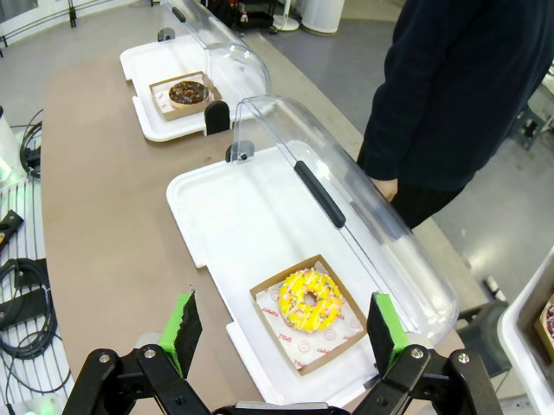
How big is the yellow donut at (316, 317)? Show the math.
Physical size ~ 9.0 cm
Edge pixels: (280, 300), (340, 300)
Size in the image = 340 - 280 = 60 px
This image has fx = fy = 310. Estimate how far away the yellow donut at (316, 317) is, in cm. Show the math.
Distance from the camera = focal length * physical size / size in the image = 310 * 9.0 / 60 = 46.5 cm
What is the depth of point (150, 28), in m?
2.501
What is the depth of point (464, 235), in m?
1.773
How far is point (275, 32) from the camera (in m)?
2.774
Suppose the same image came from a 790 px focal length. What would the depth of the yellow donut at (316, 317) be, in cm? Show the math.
Distance from the camera = focal length * physical size / size in the image = 790 * 9.0 / 60 = 118.5 cm
